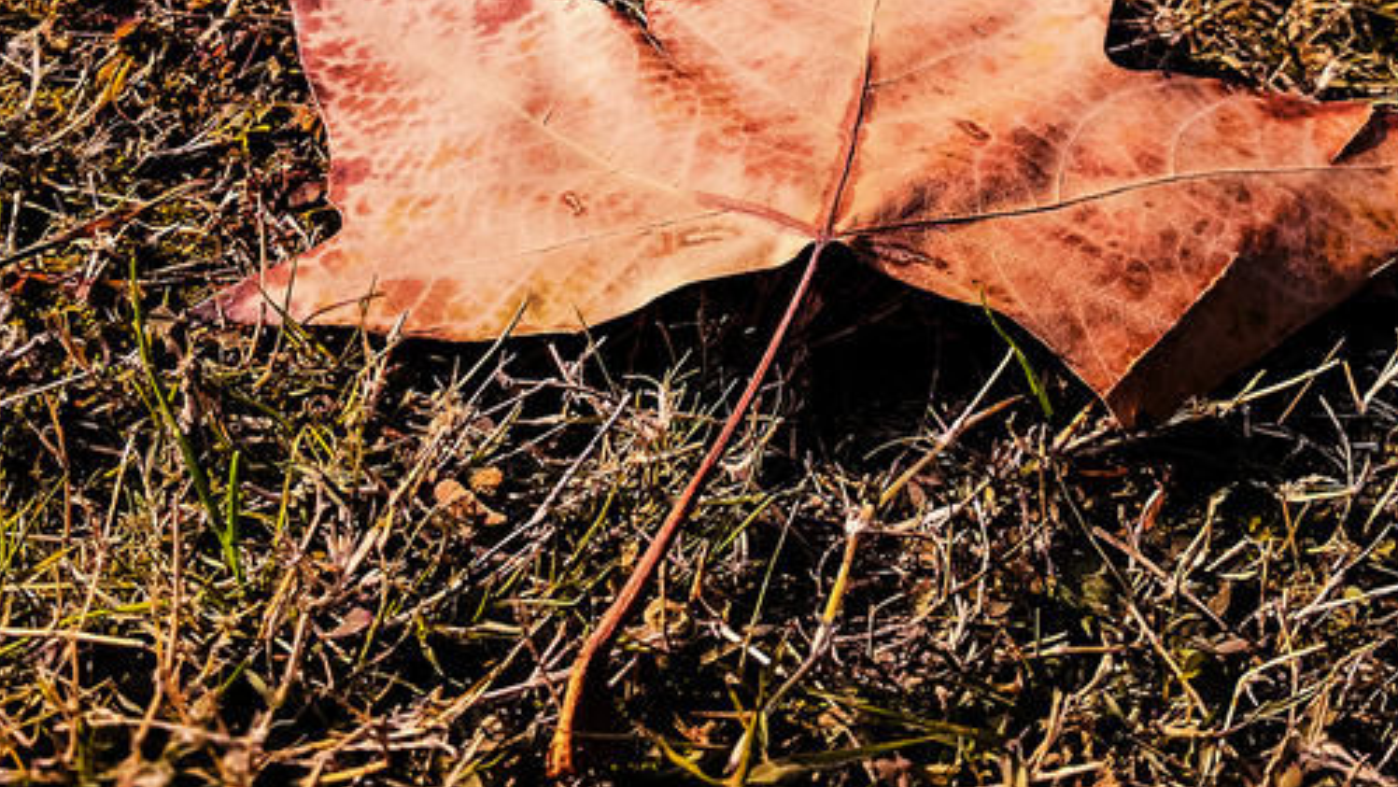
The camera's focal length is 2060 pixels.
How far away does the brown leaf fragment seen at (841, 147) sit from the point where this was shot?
0.245 m.

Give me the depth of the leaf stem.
0.224 m.

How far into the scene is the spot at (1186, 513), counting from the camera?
0.249 m.

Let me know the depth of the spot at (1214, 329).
0.241 m.

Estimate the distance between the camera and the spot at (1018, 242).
0.241 m.

